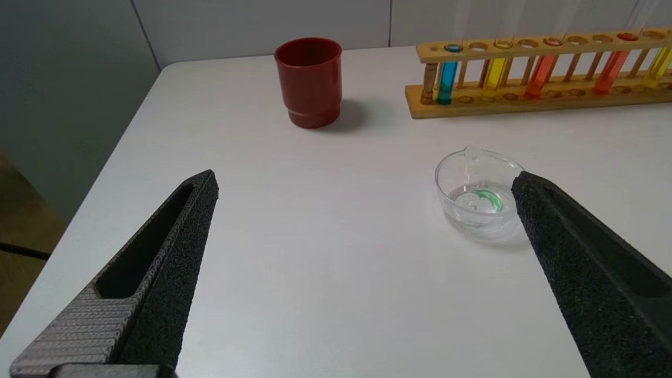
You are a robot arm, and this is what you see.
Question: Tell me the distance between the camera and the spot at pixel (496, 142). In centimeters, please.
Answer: 46.3cm

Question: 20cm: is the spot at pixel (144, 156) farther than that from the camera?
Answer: Yep

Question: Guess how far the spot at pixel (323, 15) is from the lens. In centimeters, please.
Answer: 62.5cm

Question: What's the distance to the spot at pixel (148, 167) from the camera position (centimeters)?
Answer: 46.2cm

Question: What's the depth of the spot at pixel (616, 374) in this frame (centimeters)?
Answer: 7.6cm

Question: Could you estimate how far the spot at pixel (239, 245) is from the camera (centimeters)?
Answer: 37.4cm

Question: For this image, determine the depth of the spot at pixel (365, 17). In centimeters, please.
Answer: 62.8cm

